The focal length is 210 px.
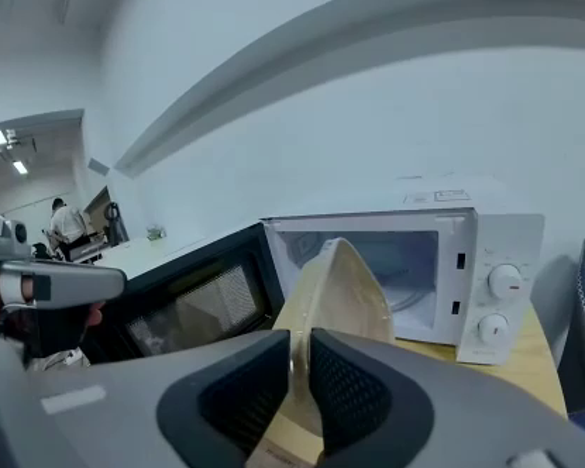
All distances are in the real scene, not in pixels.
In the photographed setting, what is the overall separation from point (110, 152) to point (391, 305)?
8.566 feet

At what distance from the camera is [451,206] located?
224mm

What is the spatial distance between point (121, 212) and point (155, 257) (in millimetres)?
1319

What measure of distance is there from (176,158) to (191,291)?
4.188 feet

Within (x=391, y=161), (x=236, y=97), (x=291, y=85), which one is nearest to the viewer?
(x=391, y=161)

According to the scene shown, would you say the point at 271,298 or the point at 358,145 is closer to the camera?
the point at 271,298

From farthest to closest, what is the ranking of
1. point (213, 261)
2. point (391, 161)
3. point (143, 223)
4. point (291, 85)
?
1. point (143, 223)
2. point (291, 85)
3. point (391, 161)
4. point (213, 261)

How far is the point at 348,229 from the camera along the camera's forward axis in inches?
12.64

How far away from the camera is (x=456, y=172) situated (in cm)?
48.7

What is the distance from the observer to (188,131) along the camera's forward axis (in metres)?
1.12

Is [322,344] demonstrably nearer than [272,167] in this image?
Yes

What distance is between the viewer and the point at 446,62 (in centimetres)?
39.9

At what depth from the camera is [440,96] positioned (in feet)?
1.46

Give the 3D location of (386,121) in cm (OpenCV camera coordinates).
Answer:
(27.8, -33.4, 55.4)

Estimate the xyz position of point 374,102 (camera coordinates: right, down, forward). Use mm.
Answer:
(244, -399, 554)

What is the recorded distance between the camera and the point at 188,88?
0.77 m

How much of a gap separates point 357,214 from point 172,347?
362 millimetres

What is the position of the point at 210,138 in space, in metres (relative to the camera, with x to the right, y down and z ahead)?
(-0.431, -0.496, 1.025)

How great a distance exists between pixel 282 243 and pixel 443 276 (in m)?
0.30

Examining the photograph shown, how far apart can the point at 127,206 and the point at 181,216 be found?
3.508ft

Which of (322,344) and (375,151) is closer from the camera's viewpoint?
(322,344)

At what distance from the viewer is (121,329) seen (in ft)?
0.80

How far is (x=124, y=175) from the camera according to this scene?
6.286ft
